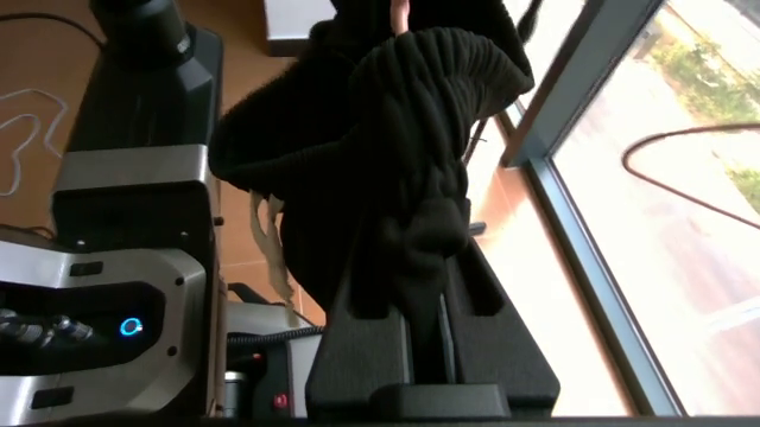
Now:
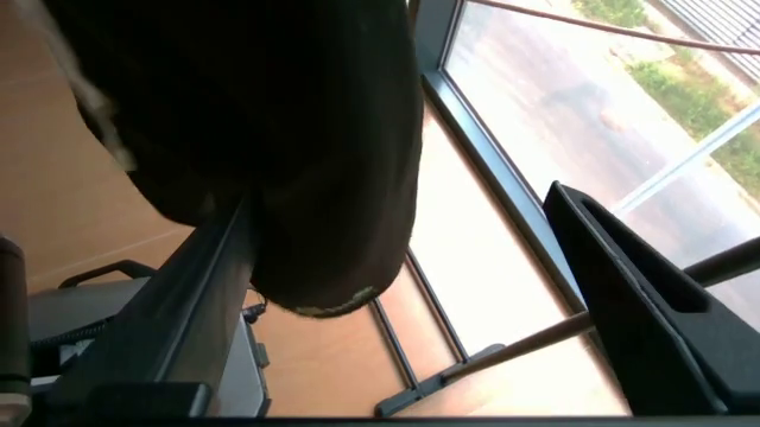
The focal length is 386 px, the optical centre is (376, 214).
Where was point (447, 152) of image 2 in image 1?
[538, 235]
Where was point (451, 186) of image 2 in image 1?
[539, 273]
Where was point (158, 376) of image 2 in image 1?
on the gripper
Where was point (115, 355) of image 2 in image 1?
on the gripper
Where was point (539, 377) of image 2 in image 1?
out of view
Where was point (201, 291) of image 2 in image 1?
on the gripper
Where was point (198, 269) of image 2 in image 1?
on the gripper
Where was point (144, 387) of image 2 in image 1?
on the gripper
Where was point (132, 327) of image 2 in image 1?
on the gripper
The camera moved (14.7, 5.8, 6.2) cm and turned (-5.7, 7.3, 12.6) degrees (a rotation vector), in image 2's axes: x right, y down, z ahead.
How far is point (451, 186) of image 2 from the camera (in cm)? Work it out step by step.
Match in image 1: (539, 273)
Lens distortion: small
Without the rotation = (539, 273) rotated by (5.7, -7.3, -12.6) degrees = (488, 203)
Shift in x = 488 - 451 = 37 px
Pixels from centre = 488 - 376 = 112 px
Depth = (focal length * move right - pixels from centre * move ahead) / shift = (386 * 14.7 - 112 * 6.2) / 37 = (5674.2 - 694.4) / 37 = 4979.8 / 37 = 134.6 cm
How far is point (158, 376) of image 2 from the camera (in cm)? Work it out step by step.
Match in image 1: it moves with the camera, so can't triangulate
Estimated depth ~ 8.1 cm
